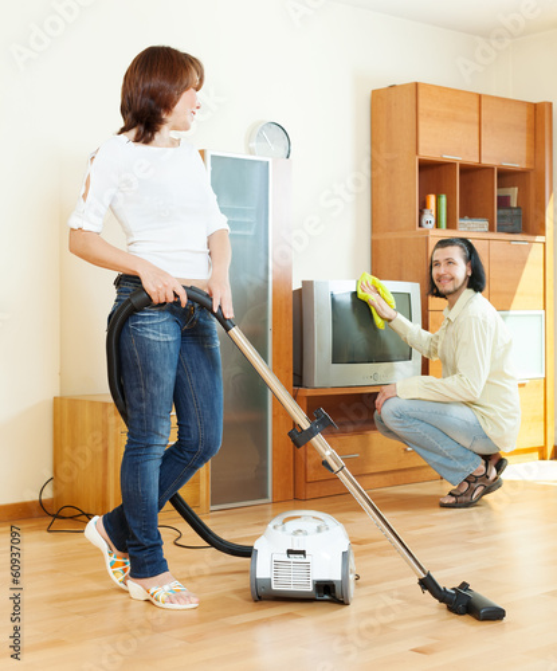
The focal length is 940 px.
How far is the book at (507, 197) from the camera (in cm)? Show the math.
Endpoints: (506, 187), (506, 208)
True size ≈ 12.0 cm
Size in the image = 208 - 187 = 21 px
Distance = focal length × true size / size in the image = 940 × 12.0 / 21 = 537.1 cm
